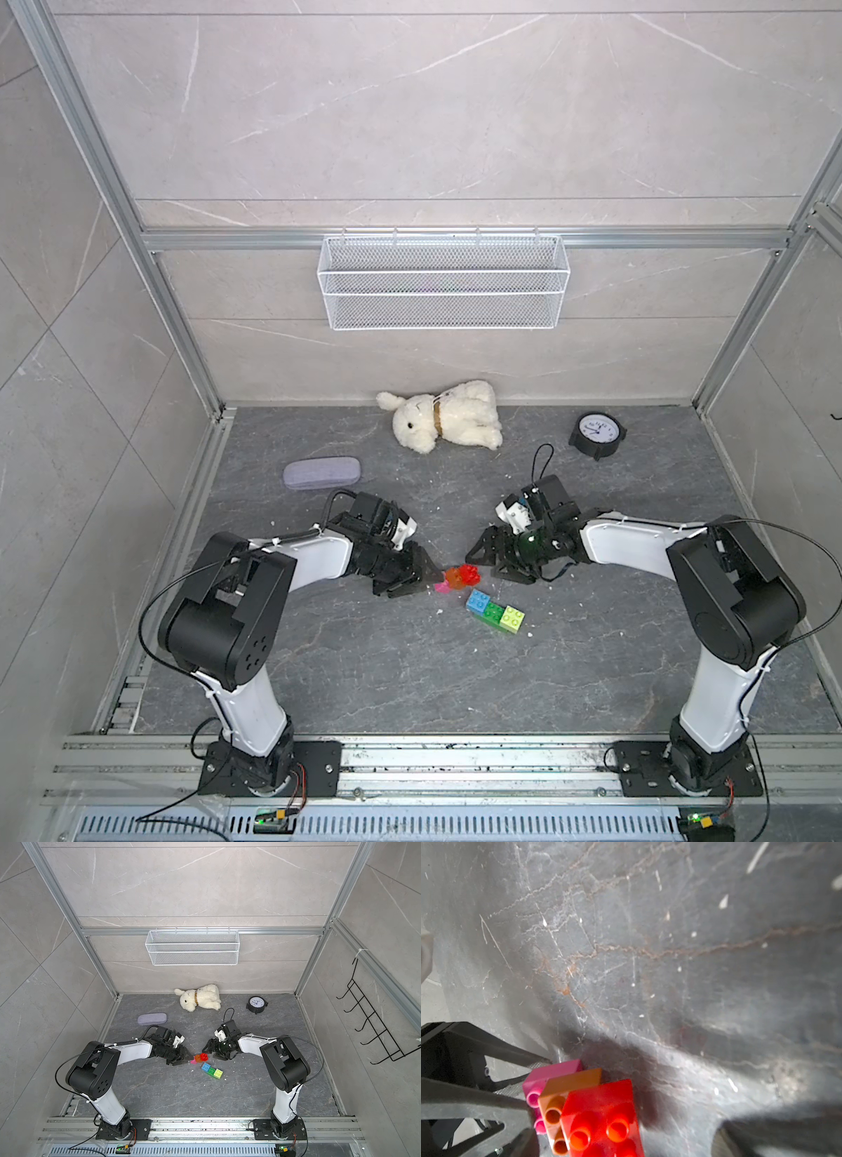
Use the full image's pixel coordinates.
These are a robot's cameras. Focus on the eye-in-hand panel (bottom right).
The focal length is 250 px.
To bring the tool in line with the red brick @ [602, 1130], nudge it left.
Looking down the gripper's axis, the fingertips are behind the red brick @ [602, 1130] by 1 centimeter.
